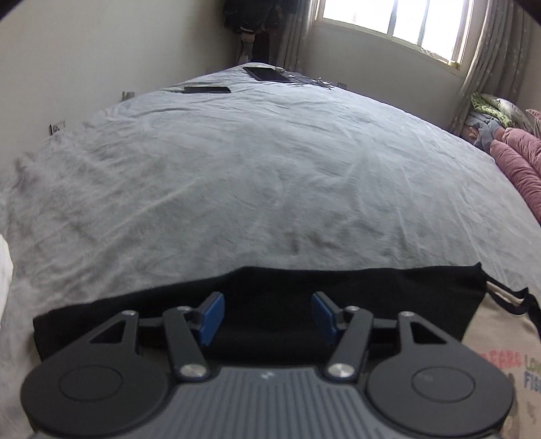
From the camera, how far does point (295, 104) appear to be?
0.684 metres

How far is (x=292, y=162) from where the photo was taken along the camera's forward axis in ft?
1.341

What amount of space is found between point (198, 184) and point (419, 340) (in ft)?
1.035

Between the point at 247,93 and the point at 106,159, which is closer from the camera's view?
the point at 106,159

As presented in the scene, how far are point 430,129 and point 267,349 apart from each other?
1146mm

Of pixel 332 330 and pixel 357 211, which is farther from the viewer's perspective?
pixel 357 211

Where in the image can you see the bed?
(270, 169)

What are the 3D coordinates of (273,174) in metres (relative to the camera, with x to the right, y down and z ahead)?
(0.011, -0.096, 0.374)

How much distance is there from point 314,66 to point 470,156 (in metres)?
1.718

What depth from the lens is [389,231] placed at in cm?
31.7

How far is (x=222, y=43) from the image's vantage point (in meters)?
1.723

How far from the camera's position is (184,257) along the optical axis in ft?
0.805

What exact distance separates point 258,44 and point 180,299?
7.903 feet

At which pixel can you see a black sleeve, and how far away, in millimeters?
(270,286), 219 millimeters

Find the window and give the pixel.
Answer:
[388, 19]

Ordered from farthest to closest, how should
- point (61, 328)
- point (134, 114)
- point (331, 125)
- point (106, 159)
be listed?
point (331, 125) > point (134, 114) > point (106, 159) > point (61, 328)

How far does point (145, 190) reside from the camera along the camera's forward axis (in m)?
0.309

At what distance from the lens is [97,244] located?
23.6 centimetres

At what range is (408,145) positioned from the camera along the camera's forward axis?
2.001ft

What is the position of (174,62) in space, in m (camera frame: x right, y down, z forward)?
(-0.660, -1.269, 1.416)
